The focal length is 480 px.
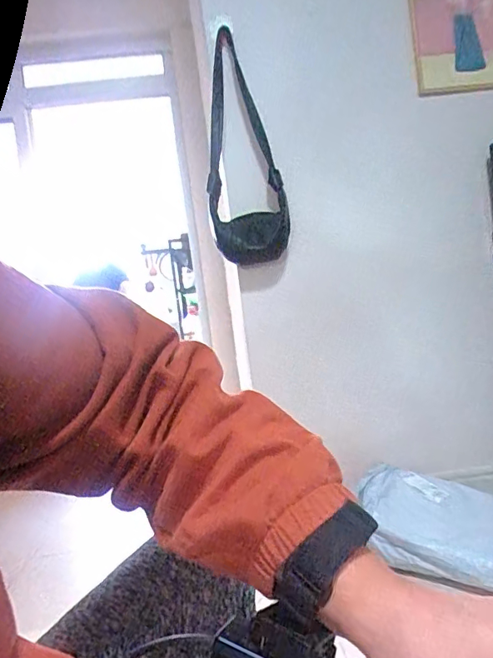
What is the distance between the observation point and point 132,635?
1.319ft

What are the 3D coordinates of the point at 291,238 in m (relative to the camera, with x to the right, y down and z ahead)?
(0.124, -0.247, 1.325)

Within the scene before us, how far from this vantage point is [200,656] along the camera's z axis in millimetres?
413

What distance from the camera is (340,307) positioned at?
140.5 centimetres

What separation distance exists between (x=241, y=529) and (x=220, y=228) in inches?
41.59

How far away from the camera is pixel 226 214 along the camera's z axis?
1275 millimetres

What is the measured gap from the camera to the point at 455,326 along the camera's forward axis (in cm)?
140.5

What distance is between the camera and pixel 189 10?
204.4 centimetres

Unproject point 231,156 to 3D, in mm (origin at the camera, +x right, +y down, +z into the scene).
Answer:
(-40, -474, 1331)

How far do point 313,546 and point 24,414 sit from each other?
7.03 inches

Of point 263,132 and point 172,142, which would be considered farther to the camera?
point 172,142

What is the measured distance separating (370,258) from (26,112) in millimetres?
1994

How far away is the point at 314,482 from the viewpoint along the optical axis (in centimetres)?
27.7

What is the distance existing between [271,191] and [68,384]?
1057 millimetres

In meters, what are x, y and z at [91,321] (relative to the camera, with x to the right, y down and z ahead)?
(-0.096, -0.004, 0.298)

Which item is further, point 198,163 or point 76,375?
point 198,163

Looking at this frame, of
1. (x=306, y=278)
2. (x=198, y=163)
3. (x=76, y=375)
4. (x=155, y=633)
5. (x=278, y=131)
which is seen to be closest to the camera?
(x=76, y=375)

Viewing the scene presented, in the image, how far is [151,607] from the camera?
1.368 feet

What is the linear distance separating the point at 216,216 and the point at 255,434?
102.8cm

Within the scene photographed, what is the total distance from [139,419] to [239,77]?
1.175 m

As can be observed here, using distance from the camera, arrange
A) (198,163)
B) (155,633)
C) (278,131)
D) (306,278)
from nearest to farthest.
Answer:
(155,633)
(278,131)
(306,278)
(198,163)

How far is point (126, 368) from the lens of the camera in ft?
0.988
